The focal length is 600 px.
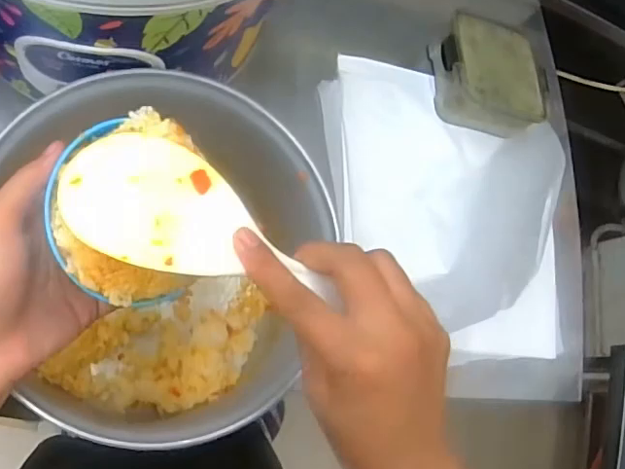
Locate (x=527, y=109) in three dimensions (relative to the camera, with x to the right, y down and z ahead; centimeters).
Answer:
(22.1, -13.1, 56.7)

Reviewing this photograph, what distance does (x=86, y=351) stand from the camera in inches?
16.32

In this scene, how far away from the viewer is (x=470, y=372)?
1.865 feet

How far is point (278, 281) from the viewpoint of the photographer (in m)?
0.261

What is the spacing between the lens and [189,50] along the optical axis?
0.379 metres

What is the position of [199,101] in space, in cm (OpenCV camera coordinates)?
(-7.0, -8.9, 38.7)

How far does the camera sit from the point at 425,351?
264 millimetres

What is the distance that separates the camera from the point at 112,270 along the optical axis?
0.258 m

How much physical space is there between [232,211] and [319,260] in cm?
4.6

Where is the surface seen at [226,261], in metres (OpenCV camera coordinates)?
(-0.038, 0.012, 0.263)

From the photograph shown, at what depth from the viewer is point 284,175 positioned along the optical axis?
1.299ft

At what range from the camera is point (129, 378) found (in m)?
0.431

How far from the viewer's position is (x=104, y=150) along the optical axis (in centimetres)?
25.8
